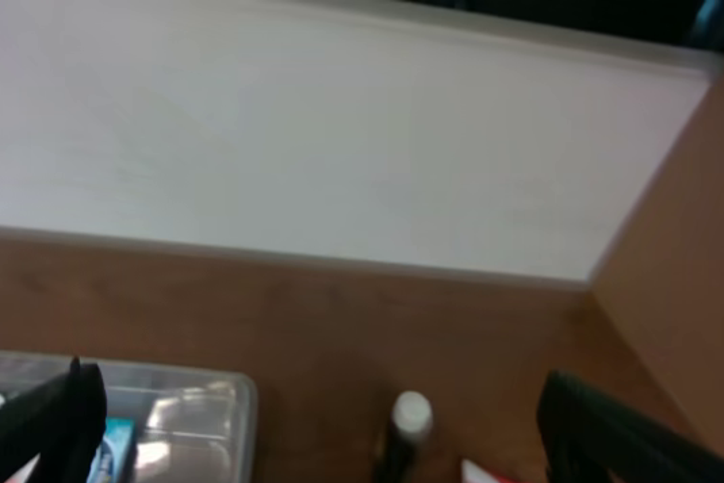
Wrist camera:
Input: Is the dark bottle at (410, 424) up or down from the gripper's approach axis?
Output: down
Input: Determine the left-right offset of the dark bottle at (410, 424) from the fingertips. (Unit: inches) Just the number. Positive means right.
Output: +3.0
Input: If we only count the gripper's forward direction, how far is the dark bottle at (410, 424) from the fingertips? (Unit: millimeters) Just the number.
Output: 212
